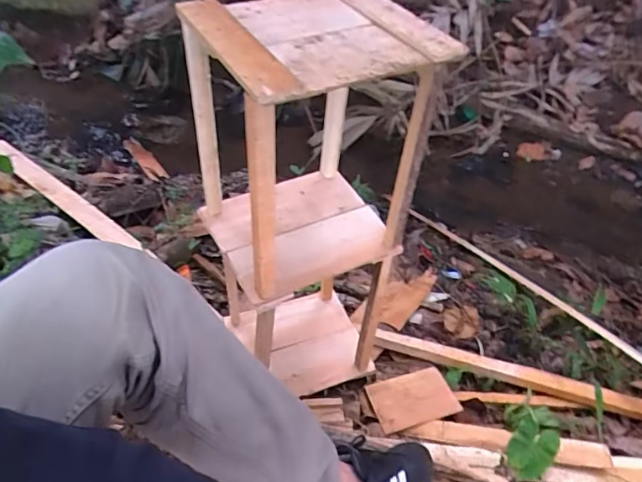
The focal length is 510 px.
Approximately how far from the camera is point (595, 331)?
45.36 inches

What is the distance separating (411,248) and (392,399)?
1.463ft

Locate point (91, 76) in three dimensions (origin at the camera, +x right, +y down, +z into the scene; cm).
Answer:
(-103.9, -74.4, 230.6)

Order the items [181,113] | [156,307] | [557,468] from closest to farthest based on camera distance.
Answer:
[156,307] < [557,468] < [181,113]

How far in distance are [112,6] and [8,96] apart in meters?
0.653

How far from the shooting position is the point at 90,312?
1.275ft

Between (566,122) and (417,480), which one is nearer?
(417,480)

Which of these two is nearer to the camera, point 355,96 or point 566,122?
point 355,96

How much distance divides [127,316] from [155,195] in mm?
1030

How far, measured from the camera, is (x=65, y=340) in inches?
15.12

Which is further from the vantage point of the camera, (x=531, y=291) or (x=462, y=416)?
(x=531, y=291)

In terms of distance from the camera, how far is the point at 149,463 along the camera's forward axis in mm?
346

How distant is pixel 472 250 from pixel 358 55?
0.984m

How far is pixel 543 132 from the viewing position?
2000 millimetres

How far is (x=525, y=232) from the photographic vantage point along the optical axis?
1.570 m

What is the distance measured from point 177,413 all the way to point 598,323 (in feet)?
3.444

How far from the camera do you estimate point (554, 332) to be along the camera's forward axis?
1184mm

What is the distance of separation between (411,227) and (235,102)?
101.7 centimetres

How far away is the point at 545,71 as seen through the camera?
2.169 metres

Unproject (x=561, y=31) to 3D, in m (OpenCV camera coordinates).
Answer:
(1.048, -0.914, 2.200)

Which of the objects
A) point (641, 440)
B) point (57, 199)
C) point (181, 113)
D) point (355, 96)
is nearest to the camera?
point (641, 440)

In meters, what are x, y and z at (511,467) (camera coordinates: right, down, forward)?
(0.308, 0.366, 0.824)

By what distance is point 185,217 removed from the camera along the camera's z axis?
1.292 m
